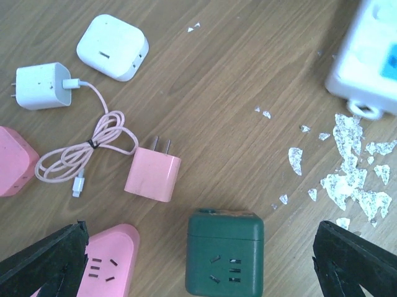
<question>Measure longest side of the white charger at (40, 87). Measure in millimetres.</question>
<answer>About 62 millimetres, I think.</answer>
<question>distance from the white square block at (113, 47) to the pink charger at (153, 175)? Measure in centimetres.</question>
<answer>Looks like 14.1 centimetres.</answer>
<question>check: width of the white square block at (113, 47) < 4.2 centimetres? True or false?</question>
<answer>false</answer>
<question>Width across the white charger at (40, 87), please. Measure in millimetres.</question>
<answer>43 millimetres</answer>
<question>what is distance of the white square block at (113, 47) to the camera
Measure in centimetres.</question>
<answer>The white square block at (113, 47) sits about 24.9 centimetres away.</answer>
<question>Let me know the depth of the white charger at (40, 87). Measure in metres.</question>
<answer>That's 0.239 metres.</answer>
